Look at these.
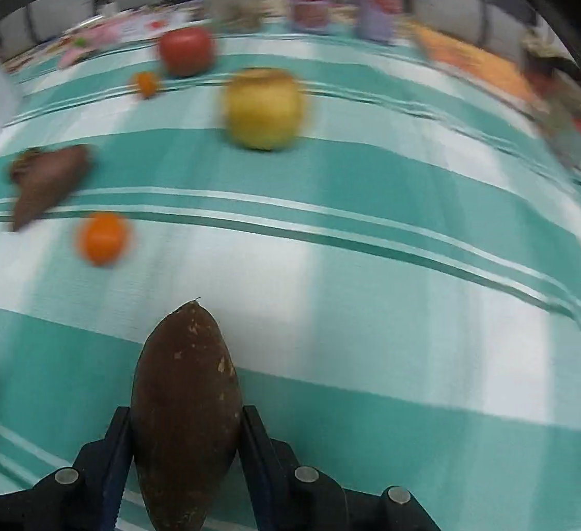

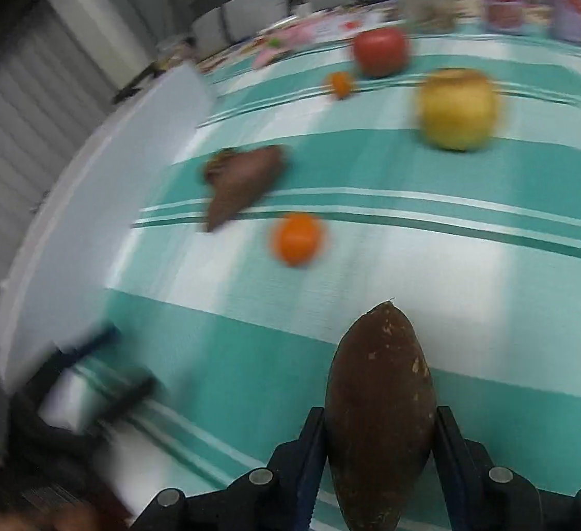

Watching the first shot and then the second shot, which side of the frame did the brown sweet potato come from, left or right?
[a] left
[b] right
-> [a] left
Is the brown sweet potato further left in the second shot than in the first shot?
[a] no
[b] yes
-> [a] no
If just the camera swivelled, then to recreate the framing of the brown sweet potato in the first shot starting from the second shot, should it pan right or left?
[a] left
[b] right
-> [b] right
